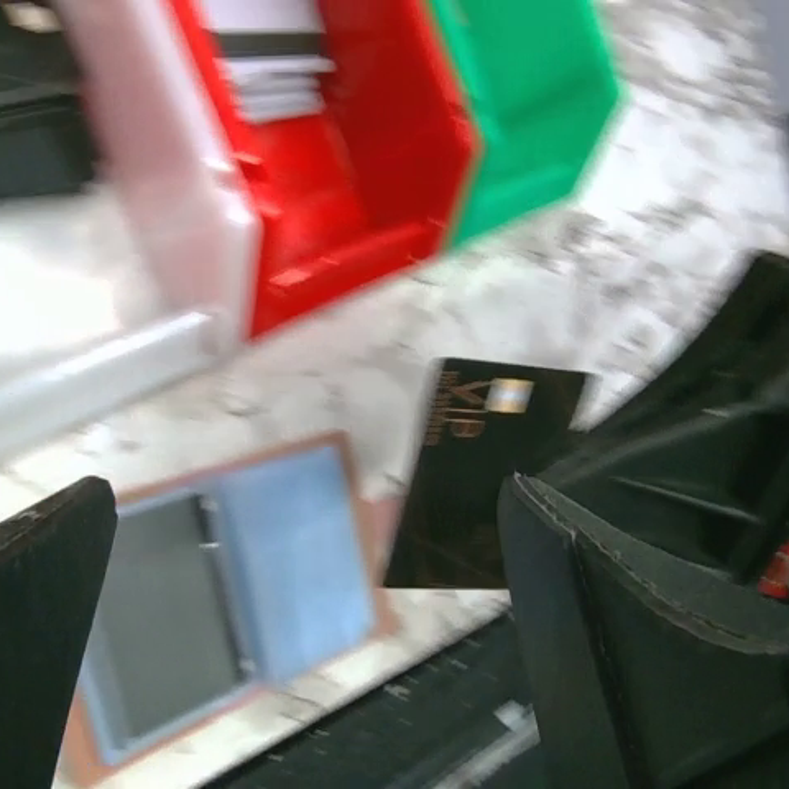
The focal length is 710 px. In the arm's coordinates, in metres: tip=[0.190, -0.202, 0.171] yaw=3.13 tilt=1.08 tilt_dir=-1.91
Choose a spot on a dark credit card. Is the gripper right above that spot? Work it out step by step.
Dark credit card: pixel (503, 406)
Spot straight below the gripper: (110, 491)
Gap right in the picture ~ 0.084 m
Gap up in the picture ~ 0.026 m
Picture right, in the arm's axes = (cos(yaw), sin(yaw)) = (cos(3.13), sin(3.13)) = (-1.000, 0.012)
Picture up, in the arm's axes = (-sin(yaw), cos(yaw)) = (-0.012, -1.000)
Move = gap right * picture right + gap up * picture up = 0.084 * (-1.000, 0.012) + 0.026 * (-0.012, -1.000) = (-0.084, -0.025) m
Target = tip + move = (0.190, -0.202) + (-0.084, -0.025) = (0.106, -0.227) m
Length of the move = sqrt((-0.084)**2 + (-0.025)**2) = 0.088 m
Lined up (within 0.02 m)? 0.088 >= 0.02, so no
